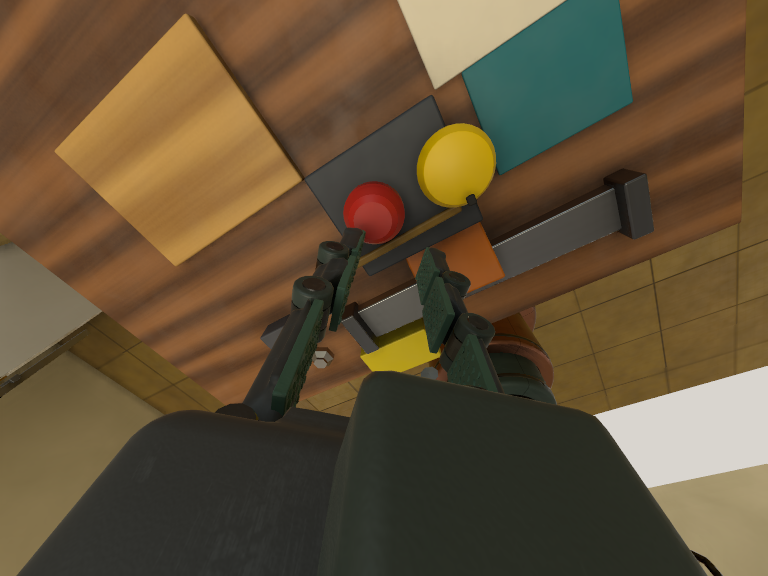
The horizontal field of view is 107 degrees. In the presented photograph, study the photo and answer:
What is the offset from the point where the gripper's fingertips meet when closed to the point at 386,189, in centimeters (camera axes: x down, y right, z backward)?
(-5.5, -0.3, -2.1)

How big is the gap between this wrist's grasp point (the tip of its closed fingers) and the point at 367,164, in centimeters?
7.8

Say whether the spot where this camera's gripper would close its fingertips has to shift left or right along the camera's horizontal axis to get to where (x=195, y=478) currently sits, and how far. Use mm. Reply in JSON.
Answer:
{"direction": "left", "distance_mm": 29}

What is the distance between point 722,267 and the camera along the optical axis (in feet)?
3.882

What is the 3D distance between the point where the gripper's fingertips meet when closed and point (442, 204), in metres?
0.064

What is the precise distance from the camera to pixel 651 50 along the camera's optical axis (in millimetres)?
195

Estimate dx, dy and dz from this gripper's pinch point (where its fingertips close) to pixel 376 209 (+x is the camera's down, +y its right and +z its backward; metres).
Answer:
(-0.041, -0.009, -0.017)

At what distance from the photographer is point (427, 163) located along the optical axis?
0.593 ft

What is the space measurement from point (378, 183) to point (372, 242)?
0.131 ft

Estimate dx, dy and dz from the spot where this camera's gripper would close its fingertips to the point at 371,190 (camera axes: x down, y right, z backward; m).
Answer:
(-0.054, -0.013, -0.018)

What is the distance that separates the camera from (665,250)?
0.877 feet

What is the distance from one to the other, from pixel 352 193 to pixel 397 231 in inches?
1.60

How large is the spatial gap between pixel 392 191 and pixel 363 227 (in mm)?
31

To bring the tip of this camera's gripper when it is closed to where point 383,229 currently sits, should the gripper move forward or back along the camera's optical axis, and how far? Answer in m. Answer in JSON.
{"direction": "forward", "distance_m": 0.024}

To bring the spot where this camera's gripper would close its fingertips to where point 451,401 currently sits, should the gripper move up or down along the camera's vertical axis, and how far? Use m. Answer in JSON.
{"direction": "down", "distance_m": 0.023}

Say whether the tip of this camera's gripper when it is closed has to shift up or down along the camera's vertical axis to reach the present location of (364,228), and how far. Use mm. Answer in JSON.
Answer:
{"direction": "up", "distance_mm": 30}

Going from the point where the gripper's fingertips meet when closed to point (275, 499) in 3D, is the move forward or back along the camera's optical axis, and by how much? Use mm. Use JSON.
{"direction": "back", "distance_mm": 134}

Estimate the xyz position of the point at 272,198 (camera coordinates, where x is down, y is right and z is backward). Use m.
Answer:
(-0.076, -0.095, -0.243)

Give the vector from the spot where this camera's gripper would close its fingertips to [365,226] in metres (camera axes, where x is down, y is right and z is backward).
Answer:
(-0.031, -0.017, -0.023)

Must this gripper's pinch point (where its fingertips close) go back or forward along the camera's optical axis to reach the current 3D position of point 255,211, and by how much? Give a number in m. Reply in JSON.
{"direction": "forward", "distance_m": 0.078}
